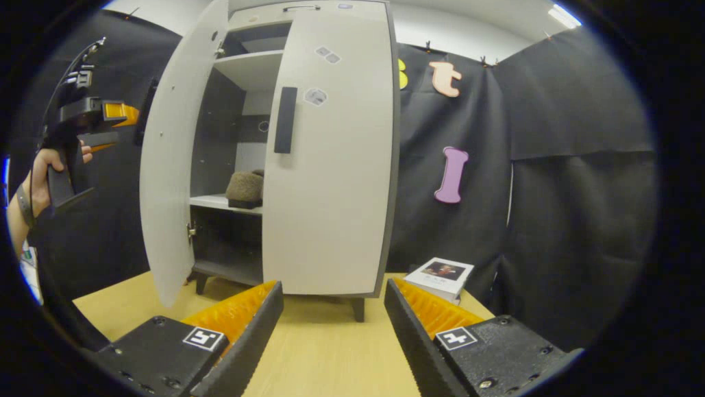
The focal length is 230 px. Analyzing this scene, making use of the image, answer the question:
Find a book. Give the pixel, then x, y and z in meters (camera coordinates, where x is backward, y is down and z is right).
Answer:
(444, 275), at (-0.612, 0.274, 0.297)

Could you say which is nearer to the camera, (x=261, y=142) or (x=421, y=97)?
(x=261, y=142)

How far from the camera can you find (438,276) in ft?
2.01

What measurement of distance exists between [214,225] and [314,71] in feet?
1.90

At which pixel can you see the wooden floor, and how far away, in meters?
(322, 356), 0.336 meters

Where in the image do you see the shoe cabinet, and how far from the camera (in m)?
(329, 151), 0.421 m

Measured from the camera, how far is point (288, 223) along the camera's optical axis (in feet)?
1.38

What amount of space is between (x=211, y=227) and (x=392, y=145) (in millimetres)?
578

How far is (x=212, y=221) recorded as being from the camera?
0.57m

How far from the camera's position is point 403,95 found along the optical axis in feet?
3.28

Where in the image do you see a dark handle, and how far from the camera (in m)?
(285,121), 0.378 m

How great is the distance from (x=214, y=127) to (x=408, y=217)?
0.90 meters

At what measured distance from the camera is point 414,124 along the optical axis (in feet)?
3.24

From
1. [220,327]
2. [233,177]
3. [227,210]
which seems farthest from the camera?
[227,210]

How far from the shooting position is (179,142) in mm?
350

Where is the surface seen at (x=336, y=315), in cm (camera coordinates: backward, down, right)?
(-50.6, 35.2, -3.6)

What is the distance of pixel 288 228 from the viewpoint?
0.42 metres

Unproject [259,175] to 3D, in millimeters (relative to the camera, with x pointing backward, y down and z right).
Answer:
(-444, -56, -201)

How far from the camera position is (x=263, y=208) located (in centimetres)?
40.5

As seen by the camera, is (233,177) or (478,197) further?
(478,197)

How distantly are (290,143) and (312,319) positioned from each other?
0.48 metres
